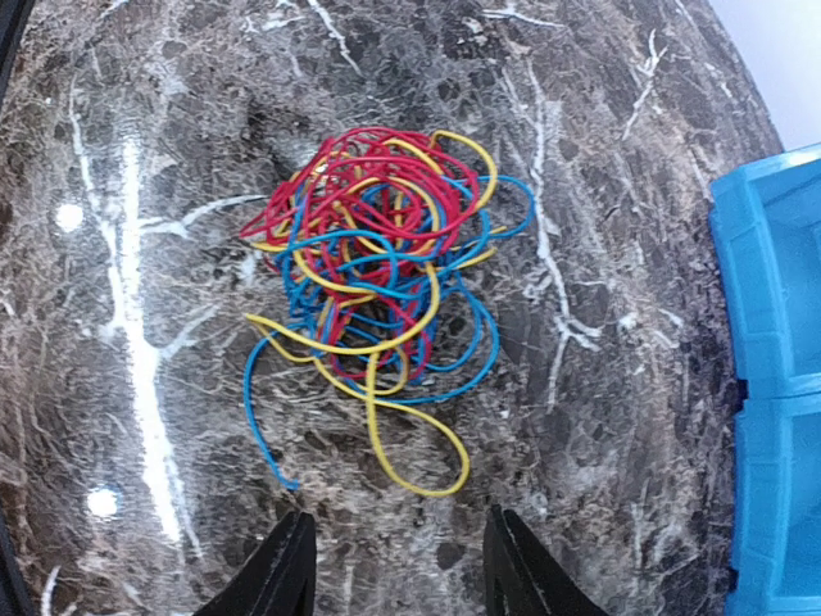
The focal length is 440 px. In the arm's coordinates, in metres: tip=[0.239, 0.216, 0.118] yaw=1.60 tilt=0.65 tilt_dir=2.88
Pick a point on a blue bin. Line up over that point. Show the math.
Blue bin: at (753, 231)
Spot straight below the gripper: (351, 459)
Offset right in the image ≈ 0.246 m
Offset up in the image ≈ 0.120 m
Image right, in the arm's axes = (cos(yaw), sin(yaw)) = (cos(1.60), sin(1.60)) = (-0.029, 1.000)
Image up, in the arm's axes = (-sin(yaw), cos(yaw)) = (-1.000, -0.029)
Move = offset right × image right + offset up × image up = 0.246 × (-0.029, 1.000) + 0.120 × (-1.000, -0.029) = (-0.127, 0.243) m
New position = tip + move = (0.239, 0.216) + (-0.127, 0.243) = (0.112, 0.459) m
Distance to move = √((-0.127)² + 0.243²) = 0.274 m
Lined up already (within 0.02 m)? 0.274 ≥ 0.02, so no
